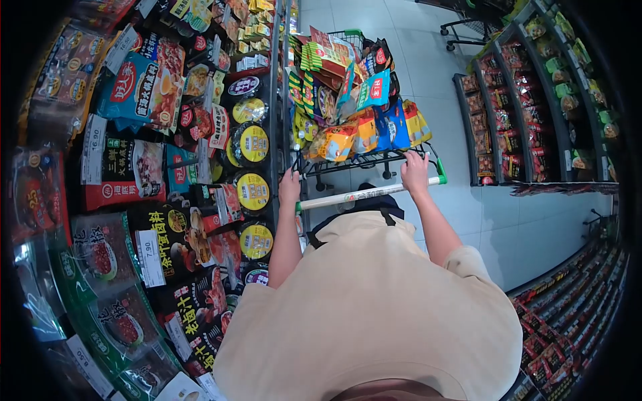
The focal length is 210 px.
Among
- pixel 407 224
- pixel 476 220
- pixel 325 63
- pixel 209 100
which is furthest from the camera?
pixel 476 220

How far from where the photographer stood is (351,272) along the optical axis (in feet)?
1.033

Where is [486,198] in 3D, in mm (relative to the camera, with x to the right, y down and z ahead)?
(1472, -17, 1412)

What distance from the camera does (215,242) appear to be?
65.0cm

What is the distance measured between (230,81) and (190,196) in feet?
2.400

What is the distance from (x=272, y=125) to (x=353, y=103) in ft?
1.376

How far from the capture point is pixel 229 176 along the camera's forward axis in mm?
861

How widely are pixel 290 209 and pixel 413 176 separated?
0.378 m

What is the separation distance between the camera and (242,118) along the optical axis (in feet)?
2.850

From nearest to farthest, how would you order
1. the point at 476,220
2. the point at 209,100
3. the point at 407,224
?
the point at 209,100 → the point at 407,224 → the point at 476,220

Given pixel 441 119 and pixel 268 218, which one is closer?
pixel 268 218

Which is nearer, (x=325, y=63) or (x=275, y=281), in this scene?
(x=275, y=281)

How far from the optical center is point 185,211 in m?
0.444

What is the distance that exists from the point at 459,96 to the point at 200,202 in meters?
2.029

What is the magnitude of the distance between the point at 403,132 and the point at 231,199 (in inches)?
25.94

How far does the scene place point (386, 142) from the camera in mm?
676

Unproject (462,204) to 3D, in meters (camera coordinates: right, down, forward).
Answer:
(1.236, 0.035, 1.513)

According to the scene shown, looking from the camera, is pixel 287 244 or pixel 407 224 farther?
pixel 407 224

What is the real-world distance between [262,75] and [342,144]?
0.656 m

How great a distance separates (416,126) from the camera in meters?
0.642

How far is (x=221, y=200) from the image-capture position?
51.5 cm

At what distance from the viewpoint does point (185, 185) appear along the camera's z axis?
546 mm

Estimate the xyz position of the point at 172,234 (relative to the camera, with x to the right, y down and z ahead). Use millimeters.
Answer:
(-343, 79, 375)
